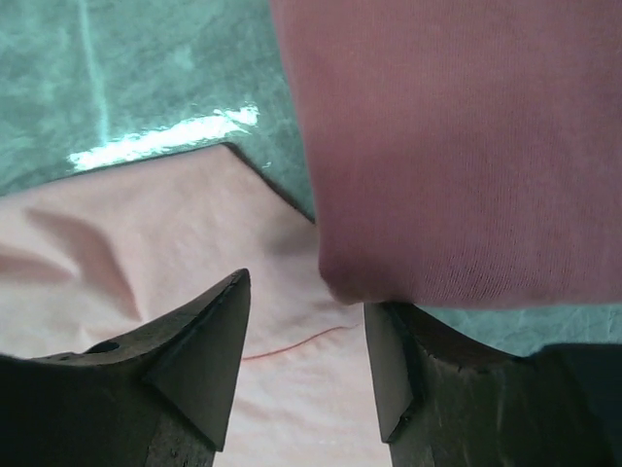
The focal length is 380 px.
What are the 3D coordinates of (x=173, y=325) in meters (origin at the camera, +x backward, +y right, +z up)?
(-0.091, -0.035, -0.022)

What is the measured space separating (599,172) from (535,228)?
2.2 cm

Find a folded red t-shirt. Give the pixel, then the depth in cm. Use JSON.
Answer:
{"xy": [457, 146], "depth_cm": 10.7}

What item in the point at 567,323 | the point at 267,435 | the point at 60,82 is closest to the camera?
the point at 60,82

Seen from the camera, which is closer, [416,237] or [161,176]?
[416,237]

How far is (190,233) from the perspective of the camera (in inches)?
6.44

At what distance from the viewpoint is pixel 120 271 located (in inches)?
6.73

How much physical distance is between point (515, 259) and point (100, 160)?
15.7cm

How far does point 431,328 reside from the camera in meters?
0.089

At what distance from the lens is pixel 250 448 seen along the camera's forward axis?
0.210 m

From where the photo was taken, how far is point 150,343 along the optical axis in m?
0.078

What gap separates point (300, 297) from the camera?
172 mm

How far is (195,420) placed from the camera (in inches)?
3.43

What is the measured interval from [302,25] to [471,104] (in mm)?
54

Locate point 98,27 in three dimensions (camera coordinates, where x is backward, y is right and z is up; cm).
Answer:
(-13.7, -8.0, 7.4)

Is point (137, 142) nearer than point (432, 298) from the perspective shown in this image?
No

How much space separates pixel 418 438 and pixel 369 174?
69 millimetres

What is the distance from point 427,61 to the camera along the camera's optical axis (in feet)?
0.353
